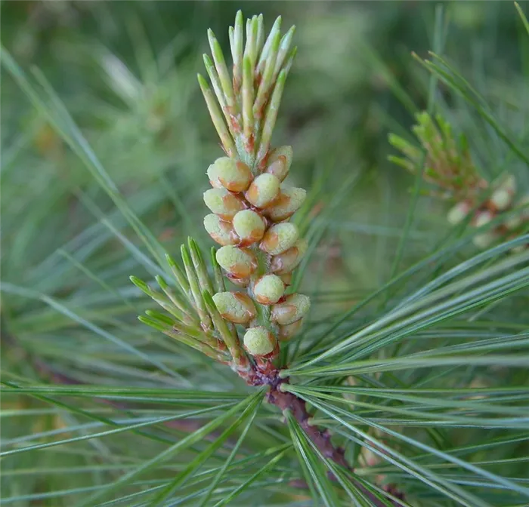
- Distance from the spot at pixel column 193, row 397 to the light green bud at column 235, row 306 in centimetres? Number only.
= 1.7
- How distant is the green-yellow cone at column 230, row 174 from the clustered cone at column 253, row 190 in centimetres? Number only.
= 0.5
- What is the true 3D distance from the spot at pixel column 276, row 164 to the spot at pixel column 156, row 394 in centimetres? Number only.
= 4.2
